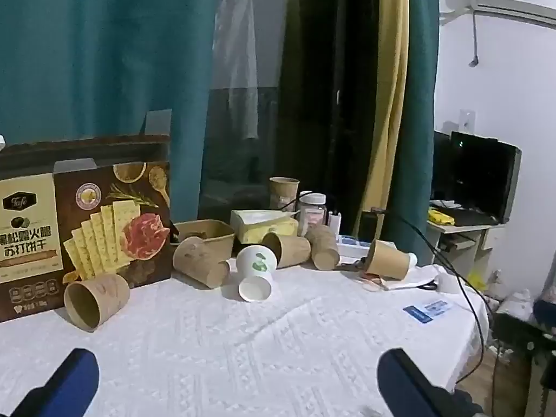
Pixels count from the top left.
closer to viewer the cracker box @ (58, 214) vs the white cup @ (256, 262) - The cracker box.
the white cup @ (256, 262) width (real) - 2 in.
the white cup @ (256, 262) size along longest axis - 4 in.
